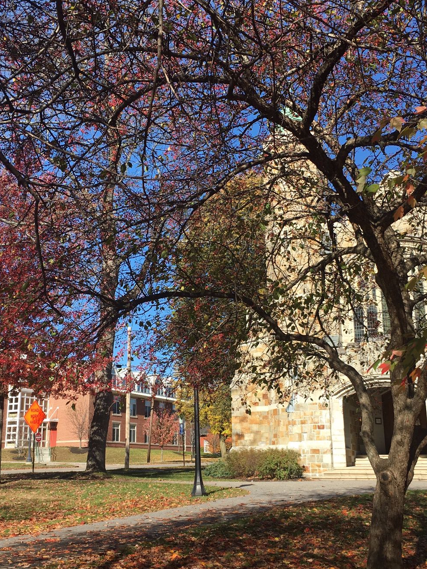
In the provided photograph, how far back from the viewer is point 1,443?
1862 cm

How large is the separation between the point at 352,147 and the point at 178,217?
2498 millimetres

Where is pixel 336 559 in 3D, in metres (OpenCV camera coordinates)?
(1.64, 3.66, 7.92)

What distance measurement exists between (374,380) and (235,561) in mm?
13647

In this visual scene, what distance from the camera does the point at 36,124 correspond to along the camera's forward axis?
19.0 ft

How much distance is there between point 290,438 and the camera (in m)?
22.2

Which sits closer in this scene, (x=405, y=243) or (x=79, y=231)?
(x=79, y=231)

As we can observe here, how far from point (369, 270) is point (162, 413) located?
145 ft

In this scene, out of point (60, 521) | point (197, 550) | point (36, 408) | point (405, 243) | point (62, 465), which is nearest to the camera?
point (197, 550)

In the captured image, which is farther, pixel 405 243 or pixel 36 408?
pixel 36 408

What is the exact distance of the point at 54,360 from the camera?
7355mm

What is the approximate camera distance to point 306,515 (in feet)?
36.7

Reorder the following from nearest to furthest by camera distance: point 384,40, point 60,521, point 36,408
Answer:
point 384,40 < point 60,521 < point 36,408

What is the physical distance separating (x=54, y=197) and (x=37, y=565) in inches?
171

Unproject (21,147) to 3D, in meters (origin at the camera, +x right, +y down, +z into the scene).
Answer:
(-1.74, -1.24, 5.48)

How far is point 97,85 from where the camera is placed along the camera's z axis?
6327mm

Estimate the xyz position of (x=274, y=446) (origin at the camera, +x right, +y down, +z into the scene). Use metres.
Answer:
(2.30, 6.11, 22.58)

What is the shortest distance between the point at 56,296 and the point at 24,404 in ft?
165

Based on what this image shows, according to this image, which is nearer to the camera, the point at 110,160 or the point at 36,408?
the point at 110,160

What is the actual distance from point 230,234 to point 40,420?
59.4ft

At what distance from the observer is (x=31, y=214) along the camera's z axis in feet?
27.1

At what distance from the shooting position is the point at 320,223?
335 inches

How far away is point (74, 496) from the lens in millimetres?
15988
